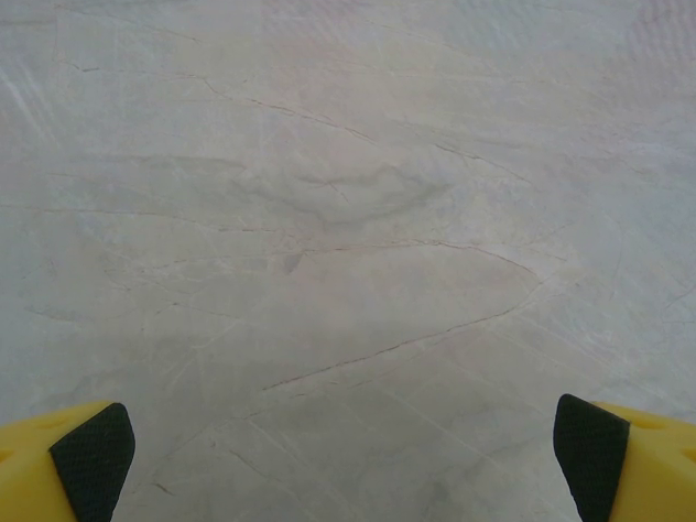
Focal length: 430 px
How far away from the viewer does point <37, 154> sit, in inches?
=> 8.0 inches.
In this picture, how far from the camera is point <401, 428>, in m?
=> 0.141 meters.
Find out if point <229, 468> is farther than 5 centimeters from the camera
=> Yes.
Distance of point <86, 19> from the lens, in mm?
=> 277 millimeters.
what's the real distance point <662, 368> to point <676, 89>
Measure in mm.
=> 206 millimeters.
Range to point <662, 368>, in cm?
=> 16.0 centimeters.
